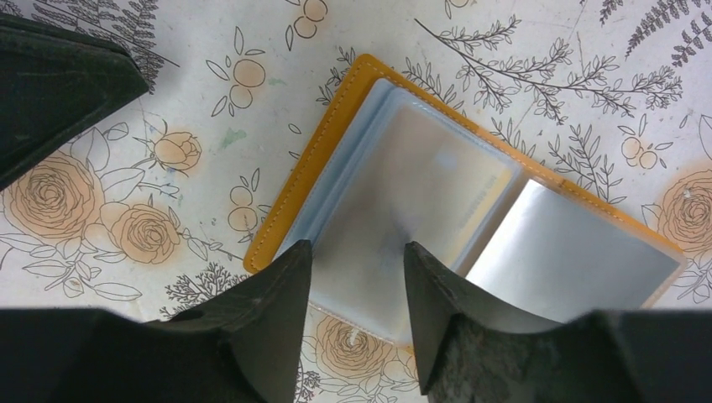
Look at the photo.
**Question:** Has pixel (576, 101) got more than 9.2 inches of space between it and the camera? (yes/no)
**Answer:** No

**Question:** Tell me the distance between the camera and pixel (684, 139). [inches] Write numbers in words.
**Answer:** Six inches

**Question:** Find the real distance, not the image one, between pixel (105, 262) and pixel (311, 125). [inches] Write numbers in words.
**Answer:** Four inches

**Question:** What's the camera depth reading for pixel (105, 262)? [inches] Write numbers in words.
**Answer:** Six inches

**Question:** Identify the one closer to the camera: pixel (277, 303) or pixel (248, 39).
**Answer:** Pixel (277, 303)

**Question:** Is it more than 12 inches from the camera to pixel (65, 192)? (yes/no)
**Answer:** No

